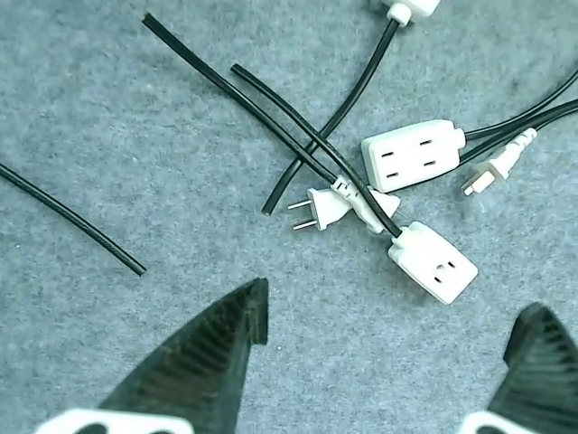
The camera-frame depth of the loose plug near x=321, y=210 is 23 centimetres.
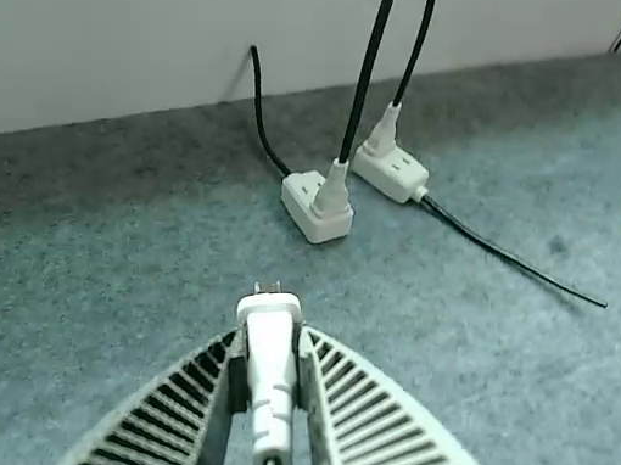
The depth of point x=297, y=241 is 35 centimetres.
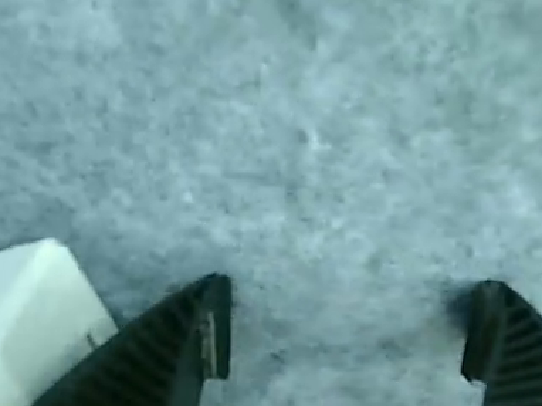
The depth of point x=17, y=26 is 9 centimetres.
